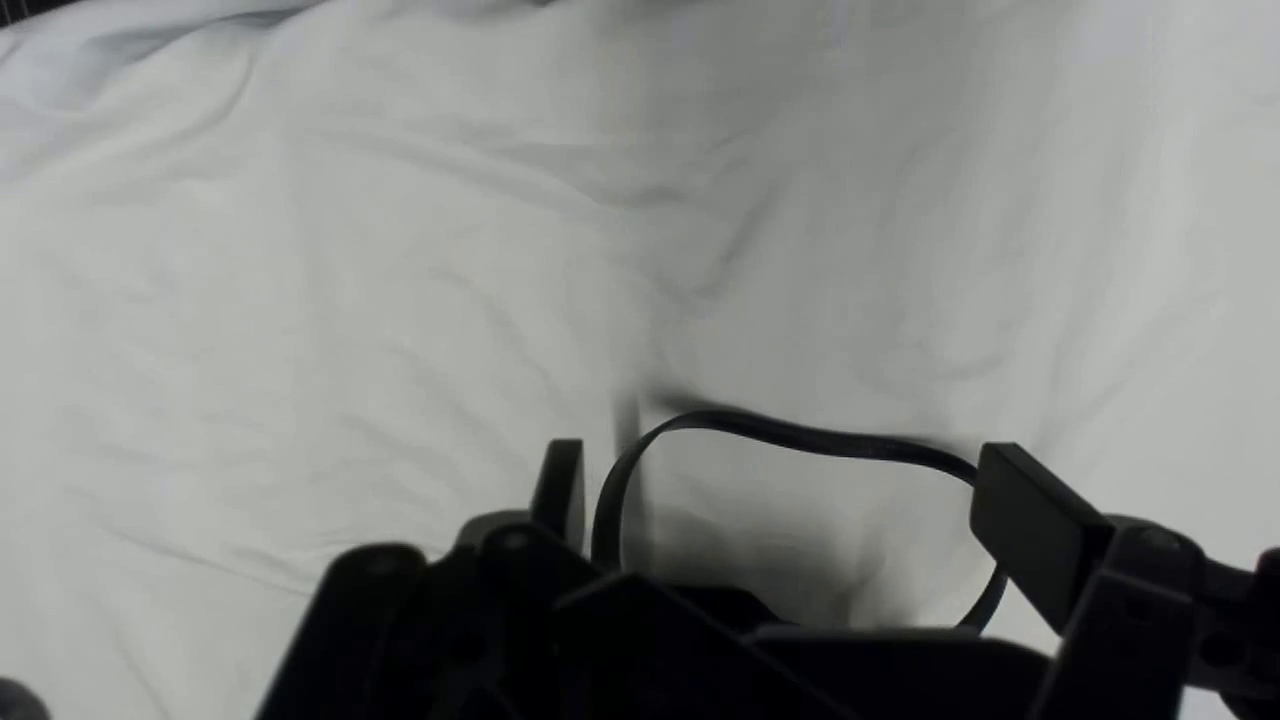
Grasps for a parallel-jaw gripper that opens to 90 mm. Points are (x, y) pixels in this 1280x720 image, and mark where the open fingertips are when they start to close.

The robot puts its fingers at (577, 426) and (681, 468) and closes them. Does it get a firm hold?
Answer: No

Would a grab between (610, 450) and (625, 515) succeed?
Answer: Yes

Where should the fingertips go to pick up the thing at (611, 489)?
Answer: [[594, 453], [649, 504]]

